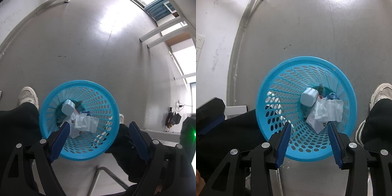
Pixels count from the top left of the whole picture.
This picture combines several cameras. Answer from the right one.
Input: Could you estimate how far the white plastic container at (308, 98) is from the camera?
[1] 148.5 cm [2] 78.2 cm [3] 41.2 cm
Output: 3
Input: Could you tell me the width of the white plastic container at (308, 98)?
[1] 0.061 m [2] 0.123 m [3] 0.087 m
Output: 1
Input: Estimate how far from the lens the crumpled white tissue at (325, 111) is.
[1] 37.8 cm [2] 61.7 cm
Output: 1
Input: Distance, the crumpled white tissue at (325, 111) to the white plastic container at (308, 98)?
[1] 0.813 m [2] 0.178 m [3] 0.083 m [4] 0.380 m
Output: 3
